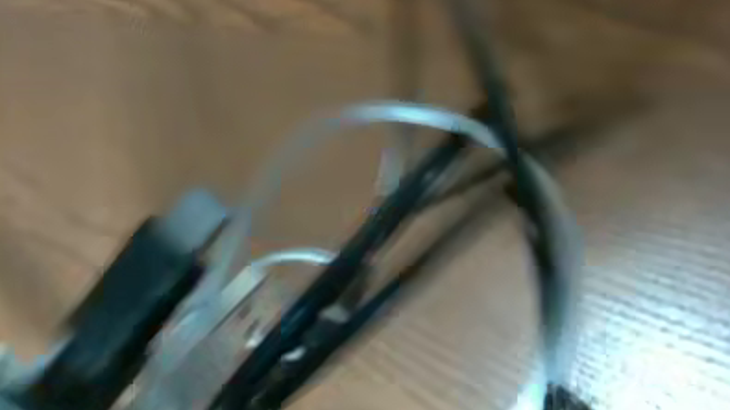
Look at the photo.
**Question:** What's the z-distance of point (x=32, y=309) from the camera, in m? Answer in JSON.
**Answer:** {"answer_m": 0.726}

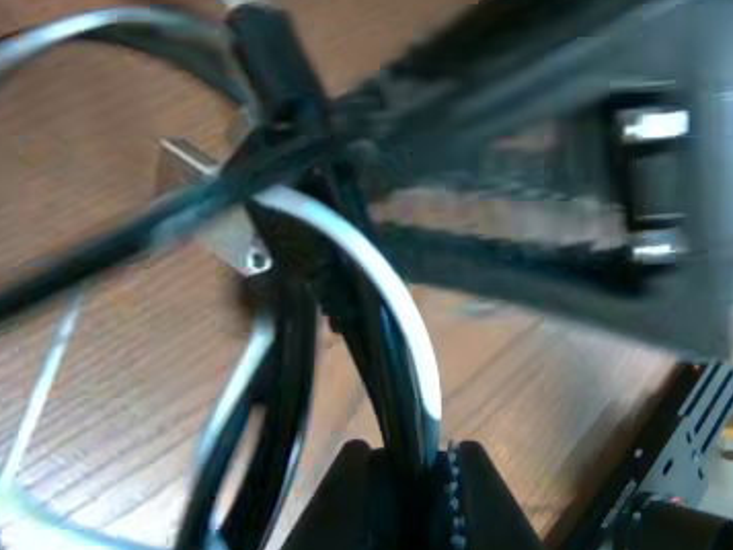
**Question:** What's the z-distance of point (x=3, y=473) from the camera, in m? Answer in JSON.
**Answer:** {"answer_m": 0.249}

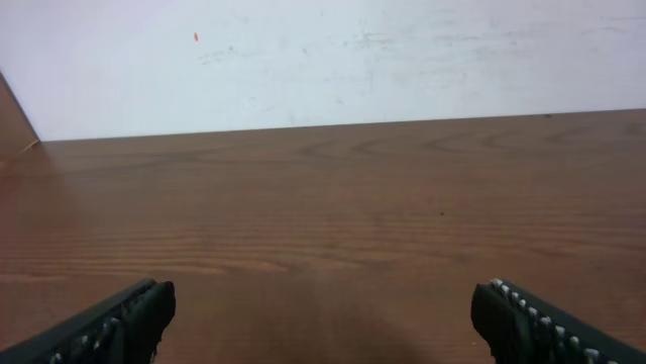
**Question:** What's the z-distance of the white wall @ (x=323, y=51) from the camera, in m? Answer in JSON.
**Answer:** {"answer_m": 0.543}

